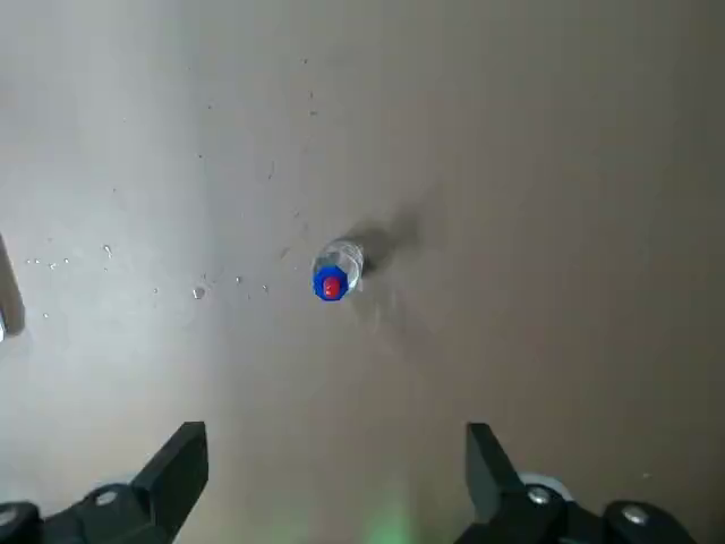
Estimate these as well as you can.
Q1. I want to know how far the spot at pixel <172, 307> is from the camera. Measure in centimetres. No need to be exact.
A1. 56 cm from the camera.

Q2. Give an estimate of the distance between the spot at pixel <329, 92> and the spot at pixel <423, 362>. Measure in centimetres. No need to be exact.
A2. Around 35 cm.

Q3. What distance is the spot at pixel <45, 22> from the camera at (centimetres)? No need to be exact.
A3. It's roughly 48 cm from the lens.

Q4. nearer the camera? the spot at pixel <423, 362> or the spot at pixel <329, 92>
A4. The spot at pixel <329, 92> is closer to the camera.

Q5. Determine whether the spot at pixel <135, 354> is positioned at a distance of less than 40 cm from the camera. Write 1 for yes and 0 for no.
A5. 0

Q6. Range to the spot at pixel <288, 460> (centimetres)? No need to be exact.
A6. Estimated at 61 cm.

